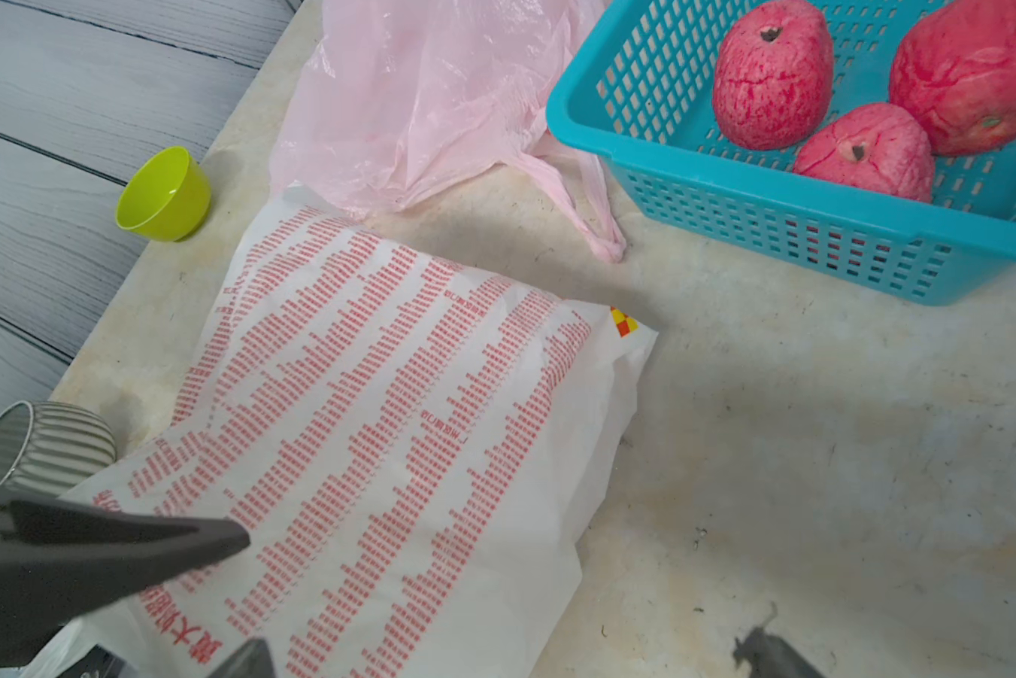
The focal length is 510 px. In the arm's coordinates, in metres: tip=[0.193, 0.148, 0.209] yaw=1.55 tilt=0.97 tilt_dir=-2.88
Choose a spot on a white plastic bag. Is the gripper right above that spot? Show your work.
White plastic bag: pixel (396, 428)
Going straight down, the gripper lands at: (664, 632)
Offset right in the picture ≈ -0.090 m
Offset up in the picture ≈ 0.074 m
Picture right, in the arm's axes = (cos(yaw), sin(yaw)) = (cos(1.55), sin(1.55)) = (0.021, 1.000)
Picture up, in the arm's axes = (-sin(yaw), cos(yaw)) = (-1.000, 0.021)
Move = offset right × picture right + offset up × picture up = -0.090 × (0.021, 1.000) + 0.074 × (-1.000, 0.021) = (-0.076, -0.088) m
New position = tip + move = (0.193, 0.148) + (-0.076, -0.088) = (0.117, 0.060) m
Distance to move = √((-0.076)² + (-0.088)²) = 0.116 m
Lined up (within 0.02 m)? 0.116 ≥ 0.02, so no
